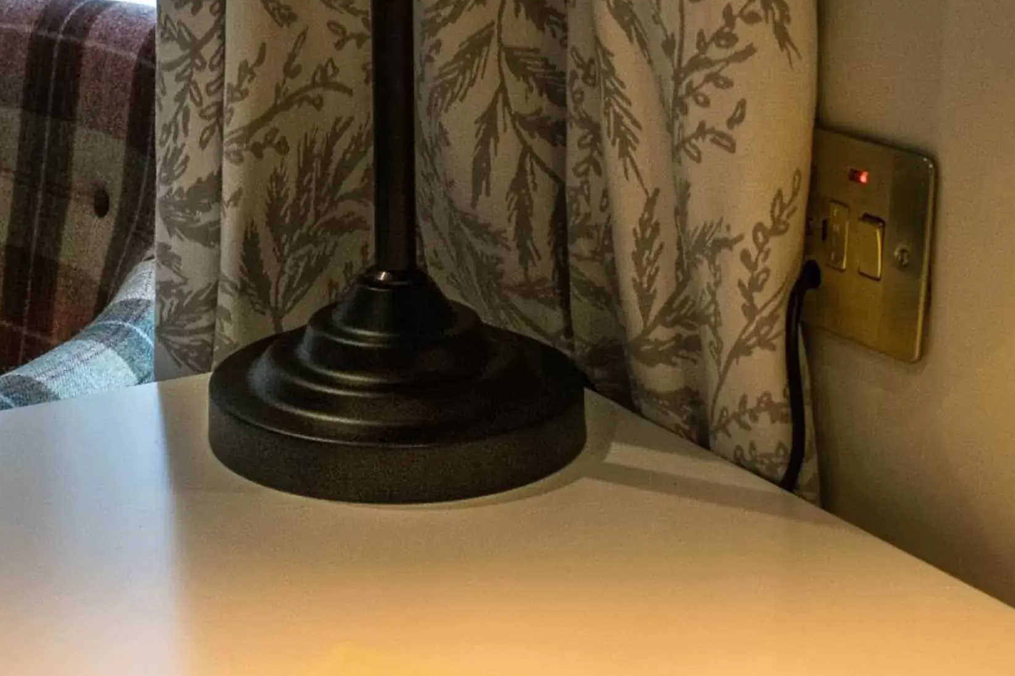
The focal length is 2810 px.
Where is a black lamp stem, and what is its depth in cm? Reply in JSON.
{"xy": [392, 321], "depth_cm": 116.9}
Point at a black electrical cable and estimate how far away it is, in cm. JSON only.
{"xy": [796, 375], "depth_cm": 114.9}
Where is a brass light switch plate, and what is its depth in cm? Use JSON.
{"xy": [872, 241], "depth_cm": 111.6}
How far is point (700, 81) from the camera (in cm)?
113.5
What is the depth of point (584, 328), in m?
1.27
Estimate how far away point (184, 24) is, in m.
1.37
